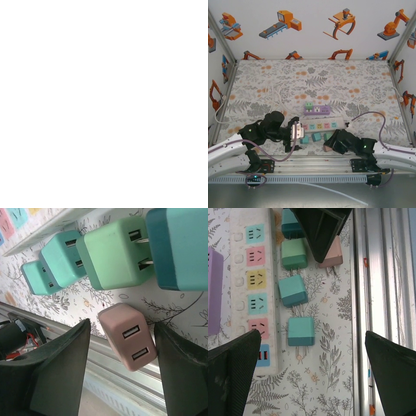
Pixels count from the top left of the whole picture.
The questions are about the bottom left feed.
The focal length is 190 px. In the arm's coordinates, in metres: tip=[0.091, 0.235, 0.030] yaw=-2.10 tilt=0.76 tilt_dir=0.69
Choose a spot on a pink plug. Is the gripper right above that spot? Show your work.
Pink plug: at (130, 338)
Where the gripper would land: (122, 325)
Offset right in the image ~ 0.019 m
Offset up in the image ~ 0.008 m, after correcting for the viewing angle (in raw pixels, the point is below the landing spot)
Image right, in the arm's axes = (cos(yaw), sin(yaw)) = (cos(-2.10), sin(-2.10)) = (-0.505, -0.863)
Image up, in the arm's axes = (-sin(yaw), cos(yaw)) = (0.863, -0.505)
Move = offset right * image right + offset up * image up = 0.019 * (-0.505, -0.863) + 0.008 * (0.863, -0.505) = (-0.003, -0.020) m
New position = tip + move = (0.091, 0.235) + (-0.003, -0.020) = (0.088, 0.215) m
Distance to move = sqrt((-0.003)**2 + (-0.020)**2) = 0.02022 m
Lined up (within 0.02 m)? 0.02022 >= 0.02, so no
